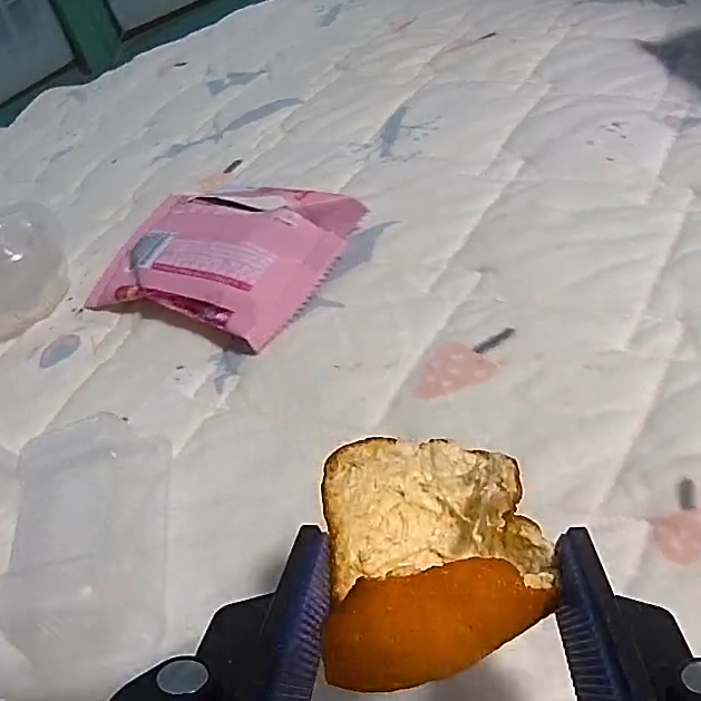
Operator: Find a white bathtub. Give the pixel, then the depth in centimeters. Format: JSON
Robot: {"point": null, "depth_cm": null}
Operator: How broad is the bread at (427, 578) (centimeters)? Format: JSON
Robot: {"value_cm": 3.7}
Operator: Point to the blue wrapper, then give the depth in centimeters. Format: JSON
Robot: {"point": null, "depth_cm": null}
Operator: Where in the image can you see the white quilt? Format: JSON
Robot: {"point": [605, 188]}
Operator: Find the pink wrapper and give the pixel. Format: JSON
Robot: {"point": [232, 261]}
